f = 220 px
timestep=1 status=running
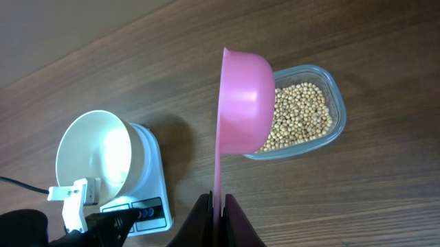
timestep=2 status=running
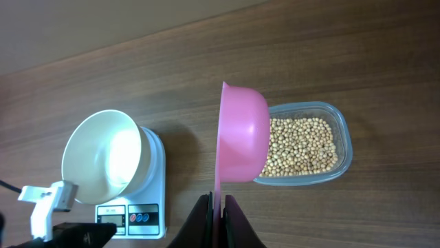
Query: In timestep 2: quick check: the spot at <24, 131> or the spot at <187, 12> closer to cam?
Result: the spot at <187, 12>
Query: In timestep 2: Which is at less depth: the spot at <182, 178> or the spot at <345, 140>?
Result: the spot at <345, 140>
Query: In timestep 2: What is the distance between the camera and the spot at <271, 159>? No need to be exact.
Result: 34 cm
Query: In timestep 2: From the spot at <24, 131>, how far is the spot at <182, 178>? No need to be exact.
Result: 51 cm
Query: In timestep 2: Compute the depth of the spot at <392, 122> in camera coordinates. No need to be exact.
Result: 36 cm
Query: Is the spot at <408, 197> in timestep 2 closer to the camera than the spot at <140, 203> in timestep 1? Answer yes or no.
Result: yes
